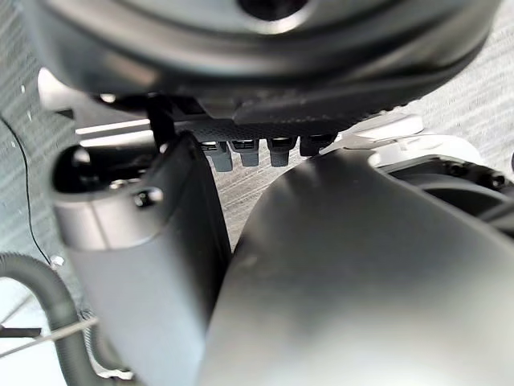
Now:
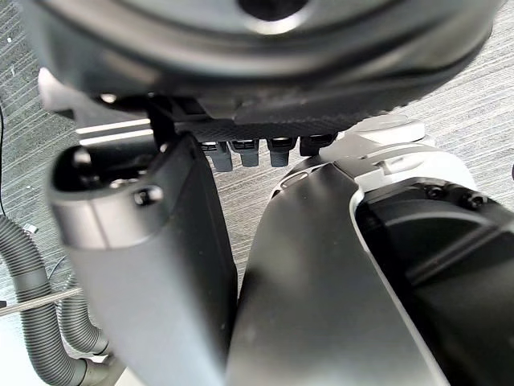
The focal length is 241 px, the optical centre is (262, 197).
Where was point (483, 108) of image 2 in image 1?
[484, 98]
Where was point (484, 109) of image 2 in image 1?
[485, 100]
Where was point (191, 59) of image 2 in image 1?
on the gripper
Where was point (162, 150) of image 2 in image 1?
on the gripper
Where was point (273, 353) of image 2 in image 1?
out of view
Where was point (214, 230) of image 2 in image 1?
on the gripper
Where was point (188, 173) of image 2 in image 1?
on the gripper
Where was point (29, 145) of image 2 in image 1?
hidden
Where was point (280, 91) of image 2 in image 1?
on the gripper
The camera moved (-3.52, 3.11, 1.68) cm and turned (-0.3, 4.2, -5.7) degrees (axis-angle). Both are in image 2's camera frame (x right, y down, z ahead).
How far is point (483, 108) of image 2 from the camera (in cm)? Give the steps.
In image 1: (484, 98)
Lens distortion: small
Without the rotation = (484, 98) rotated by (0.3, -4.2, 5.7) degrees = (462, 123)
Disparity in x = 462 − 483 = -21 px
Pixels from centre = 462 − 262 = 200 px
Depth = (focal length × move right − pixels from centre × move ahead) ÷ disparity = (241 × (-3.52) − 200 × 1.68) ÷ (-21) = (-848.32 − 336) ÷ (-21) = -1184.32 ÷ (-21) = 56.4 cm
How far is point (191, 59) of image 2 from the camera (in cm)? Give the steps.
In image 1: it moves with the camera, so can't triangulate
Depth ≈ 4.3 cm
